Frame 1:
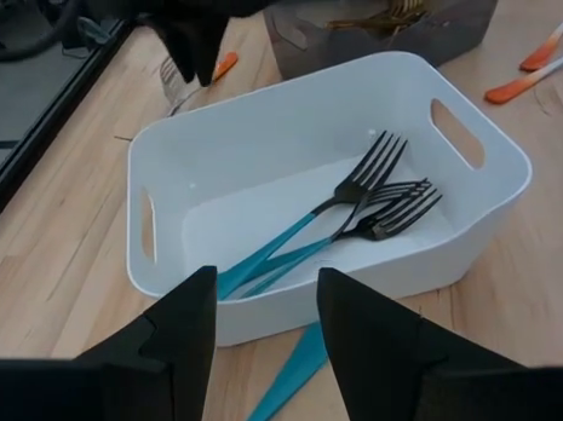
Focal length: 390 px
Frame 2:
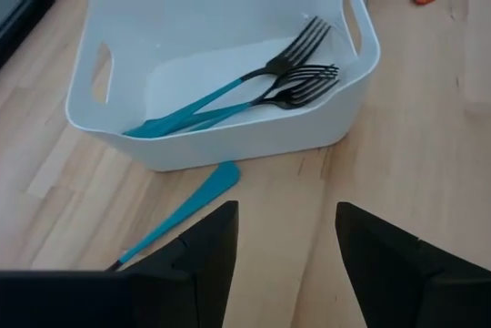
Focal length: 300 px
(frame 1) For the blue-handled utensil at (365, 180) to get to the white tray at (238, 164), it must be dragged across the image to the left.
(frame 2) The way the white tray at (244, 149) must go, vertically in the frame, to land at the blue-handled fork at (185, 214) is down.
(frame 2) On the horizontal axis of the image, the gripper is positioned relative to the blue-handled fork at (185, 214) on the right.
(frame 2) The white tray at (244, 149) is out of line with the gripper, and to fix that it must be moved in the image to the right.
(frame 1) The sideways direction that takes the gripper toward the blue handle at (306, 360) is right.
